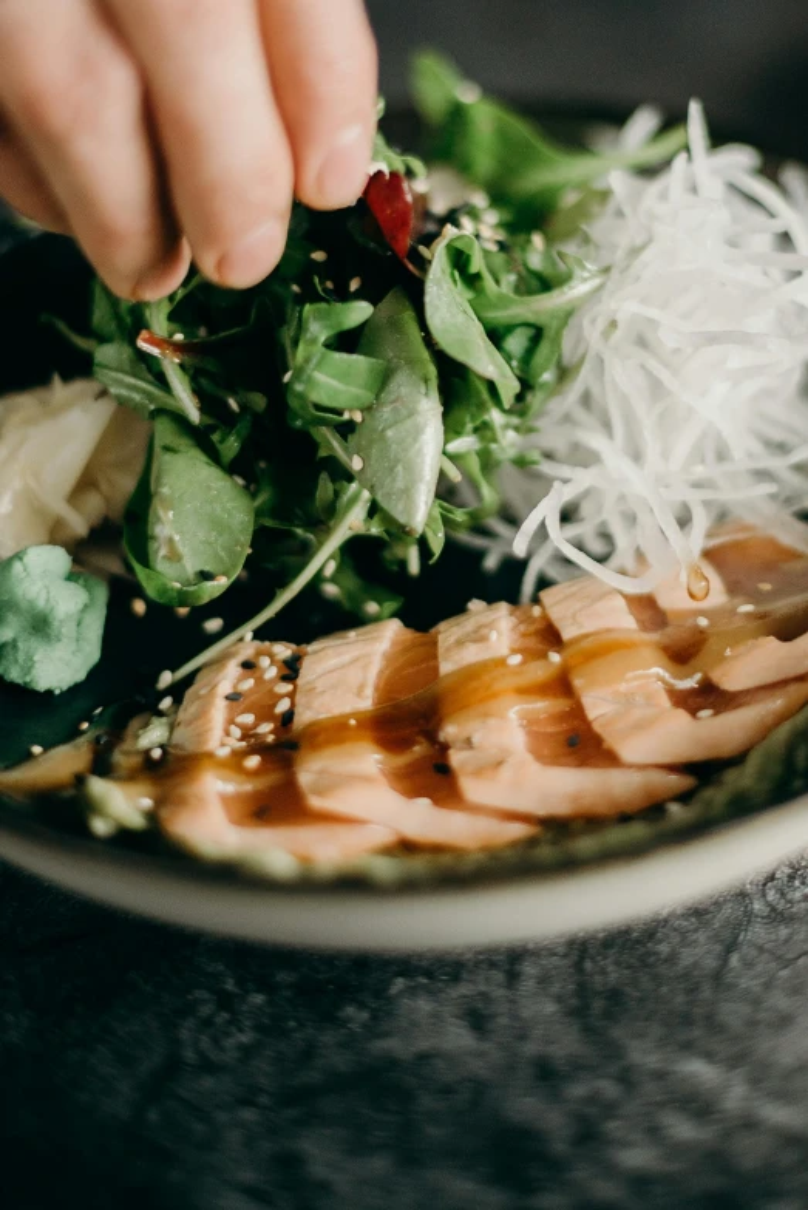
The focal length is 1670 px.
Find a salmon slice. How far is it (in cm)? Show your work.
Location: (509, 737)
Opposite edges: (437, 629), (604, 815)
Span in the image = sqrt((604 - 437)**2 + (815 - 629)**2) = 250 px
True span ~ 3.8 cm
Depth = focal length * true span / span in the image = 1670 * 3.8 / 250 = 25.4 cm
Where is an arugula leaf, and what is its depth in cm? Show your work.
Location: (515, 144)
Opposite edges: (416, 104), (660, 163)
Span in the image = sqrt((660 - 416)**2 + (163 - 104)**2) = 251 px
True span ~ 5.0 cm
Depth = focal length * true span / span in the image = 1670 * 5.0 / 251 = 33.3 cm
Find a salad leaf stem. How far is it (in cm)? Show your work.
Location: (295, 586)
Opposite edges: (172, 683), (370, 499)
Span in the image = sqrt((370 - 172)**2 + (683 - 499)**2) = 270 px
True span ~ 4.6 cm
Depth = focal length * true span / span in the image = 1670 * 4.6 / 270 = 28.5 cm
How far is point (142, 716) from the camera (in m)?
0.28
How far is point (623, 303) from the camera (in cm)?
30.1
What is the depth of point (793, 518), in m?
0.30
